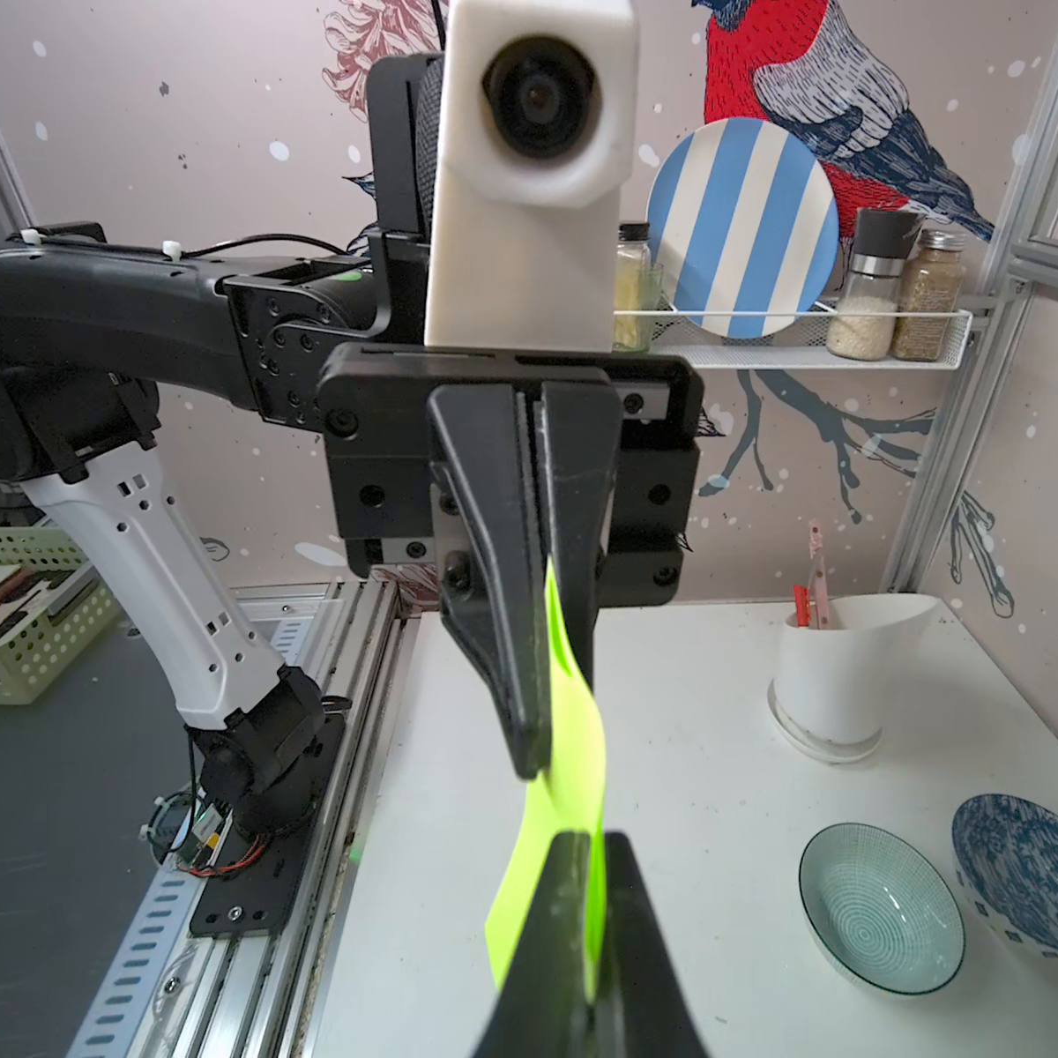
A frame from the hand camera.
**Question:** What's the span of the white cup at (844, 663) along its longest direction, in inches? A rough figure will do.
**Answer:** 6 inches

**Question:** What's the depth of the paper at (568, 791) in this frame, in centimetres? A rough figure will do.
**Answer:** 9 centimetres

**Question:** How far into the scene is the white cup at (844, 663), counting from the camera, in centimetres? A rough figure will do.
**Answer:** 53 centimetres

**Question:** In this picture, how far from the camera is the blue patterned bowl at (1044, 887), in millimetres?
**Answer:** 490 millimetres

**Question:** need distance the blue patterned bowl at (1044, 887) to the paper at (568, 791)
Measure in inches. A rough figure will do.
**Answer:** 24 inches

